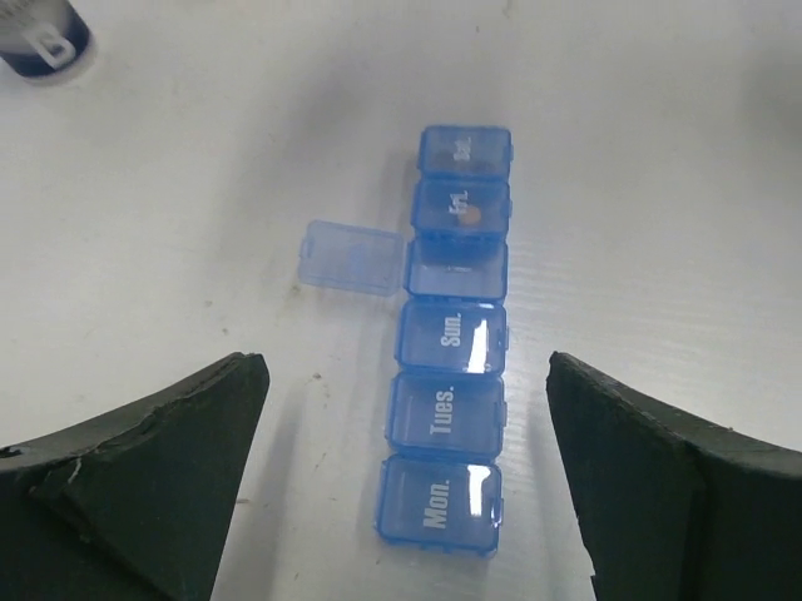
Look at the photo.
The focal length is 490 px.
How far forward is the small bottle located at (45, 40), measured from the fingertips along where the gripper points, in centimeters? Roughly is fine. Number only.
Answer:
20
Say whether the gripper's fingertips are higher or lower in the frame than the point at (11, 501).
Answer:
higher
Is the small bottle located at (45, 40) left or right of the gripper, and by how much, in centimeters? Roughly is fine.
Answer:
20 left
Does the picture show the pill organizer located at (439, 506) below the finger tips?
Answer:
yes
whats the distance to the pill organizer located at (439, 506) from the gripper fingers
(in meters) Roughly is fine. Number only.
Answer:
0.05
